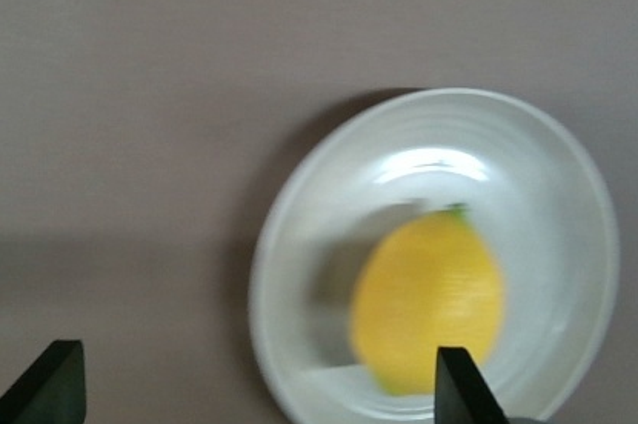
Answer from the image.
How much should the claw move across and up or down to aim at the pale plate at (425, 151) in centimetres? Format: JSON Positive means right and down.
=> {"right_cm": 7, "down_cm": -5}
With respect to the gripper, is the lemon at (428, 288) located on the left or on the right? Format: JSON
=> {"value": "right"}
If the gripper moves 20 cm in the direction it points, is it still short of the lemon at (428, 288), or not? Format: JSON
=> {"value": false}
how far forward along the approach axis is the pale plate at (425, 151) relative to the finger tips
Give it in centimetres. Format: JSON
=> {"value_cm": 14}
